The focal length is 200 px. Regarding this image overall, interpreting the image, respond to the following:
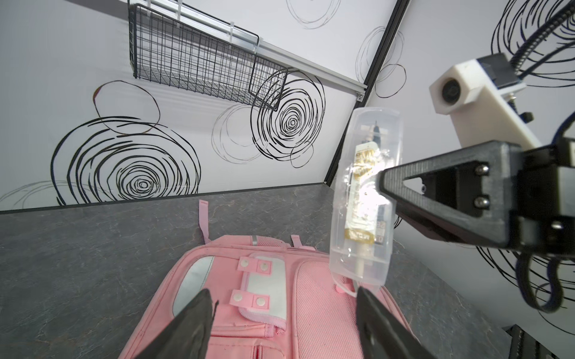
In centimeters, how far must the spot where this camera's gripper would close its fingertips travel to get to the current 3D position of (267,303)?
22.2

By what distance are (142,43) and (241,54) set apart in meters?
0.21

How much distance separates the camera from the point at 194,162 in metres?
0.61

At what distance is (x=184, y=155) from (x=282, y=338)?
514 millimetres

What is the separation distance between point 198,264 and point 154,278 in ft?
0.39

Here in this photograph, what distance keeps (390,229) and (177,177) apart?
2.006 feet

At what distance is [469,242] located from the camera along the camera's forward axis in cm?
14.4

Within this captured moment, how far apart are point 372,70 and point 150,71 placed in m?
0.77

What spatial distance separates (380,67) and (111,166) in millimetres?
955

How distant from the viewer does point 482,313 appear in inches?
21.71

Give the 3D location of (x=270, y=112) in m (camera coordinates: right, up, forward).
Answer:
(-0.052, 0.221, 0.675)

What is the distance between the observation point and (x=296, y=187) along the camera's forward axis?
85.0 centimetres

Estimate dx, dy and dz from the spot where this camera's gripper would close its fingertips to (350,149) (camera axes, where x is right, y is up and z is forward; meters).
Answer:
(0.053, 0.076, 0.068)

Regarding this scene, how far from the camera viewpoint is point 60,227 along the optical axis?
40.7 cm

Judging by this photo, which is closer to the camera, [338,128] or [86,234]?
[86,234]

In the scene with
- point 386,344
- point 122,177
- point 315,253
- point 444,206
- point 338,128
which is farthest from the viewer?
point 338,128

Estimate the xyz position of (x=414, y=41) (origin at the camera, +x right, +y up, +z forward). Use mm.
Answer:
(456, 468, 711)

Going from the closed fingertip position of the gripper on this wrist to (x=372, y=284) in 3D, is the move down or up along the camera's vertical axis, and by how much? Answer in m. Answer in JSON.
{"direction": "down", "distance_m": 0.024}

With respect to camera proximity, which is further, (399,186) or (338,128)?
(338,128)

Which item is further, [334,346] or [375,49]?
[375,49]

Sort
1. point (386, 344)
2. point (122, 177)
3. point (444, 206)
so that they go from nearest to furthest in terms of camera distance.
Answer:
point (386, 344) < point (444, 206) < point (122, 177)

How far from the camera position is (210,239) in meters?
0.49

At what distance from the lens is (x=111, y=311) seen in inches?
12.46

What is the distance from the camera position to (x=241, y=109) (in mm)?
619

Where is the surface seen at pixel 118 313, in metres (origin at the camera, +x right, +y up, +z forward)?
(-0.264, -0.193, 0.317)

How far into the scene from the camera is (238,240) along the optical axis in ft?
1.39

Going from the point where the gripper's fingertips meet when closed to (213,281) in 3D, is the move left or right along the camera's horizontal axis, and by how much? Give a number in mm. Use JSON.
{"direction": "left", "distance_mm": 111}
